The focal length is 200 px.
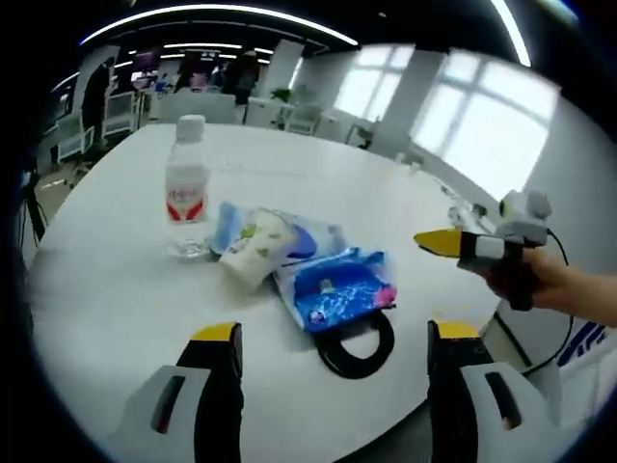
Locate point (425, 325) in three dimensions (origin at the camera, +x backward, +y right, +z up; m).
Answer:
(-0.282, 0.155, -0.141)

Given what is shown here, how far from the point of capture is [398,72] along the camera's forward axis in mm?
2427

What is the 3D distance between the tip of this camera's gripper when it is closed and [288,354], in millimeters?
106

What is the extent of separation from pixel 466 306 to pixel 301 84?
6289 mm

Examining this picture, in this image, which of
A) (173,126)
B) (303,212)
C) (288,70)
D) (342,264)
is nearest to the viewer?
(342,264)

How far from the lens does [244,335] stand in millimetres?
188

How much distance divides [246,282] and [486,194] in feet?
7.96

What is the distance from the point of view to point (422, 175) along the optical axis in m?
1.45

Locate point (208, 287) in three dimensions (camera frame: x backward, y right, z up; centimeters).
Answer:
(-21.3, -14.7, -6.1)

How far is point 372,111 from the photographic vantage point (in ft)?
9.96

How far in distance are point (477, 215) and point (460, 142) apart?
1316mm

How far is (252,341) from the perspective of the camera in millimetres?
186

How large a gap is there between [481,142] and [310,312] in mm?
2583

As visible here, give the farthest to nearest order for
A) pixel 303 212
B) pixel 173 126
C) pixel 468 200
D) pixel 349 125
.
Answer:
pixel 349 125
pixel 468 200
pixel 173 126
pixel 303 212

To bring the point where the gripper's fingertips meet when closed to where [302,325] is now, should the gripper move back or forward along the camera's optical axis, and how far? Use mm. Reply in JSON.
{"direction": "forward", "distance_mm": 67}

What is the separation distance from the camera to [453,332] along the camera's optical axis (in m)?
0.09

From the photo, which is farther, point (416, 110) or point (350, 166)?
point (416, 110)

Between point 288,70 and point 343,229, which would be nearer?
point 343,229

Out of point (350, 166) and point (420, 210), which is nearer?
point (420, 210)

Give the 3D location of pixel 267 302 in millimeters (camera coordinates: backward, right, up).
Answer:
(-232, -75, -78)

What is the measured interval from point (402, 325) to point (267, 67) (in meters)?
5.93

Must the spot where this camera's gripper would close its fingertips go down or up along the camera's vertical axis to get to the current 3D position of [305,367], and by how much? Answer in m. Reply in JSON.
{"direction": "down", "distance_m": 0.085}

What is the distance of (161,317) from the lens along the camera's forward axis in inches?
6.11

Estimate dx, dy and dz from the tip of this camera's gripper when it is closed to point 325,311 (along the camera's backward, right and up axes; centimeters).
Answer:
(-8.8, -0.2, -2.8)

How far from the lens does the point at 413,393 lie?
0.18 metres

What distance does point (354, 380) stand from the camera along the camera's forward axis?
18.6 cm

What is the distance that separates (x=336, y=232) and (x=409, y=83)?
3.31 m
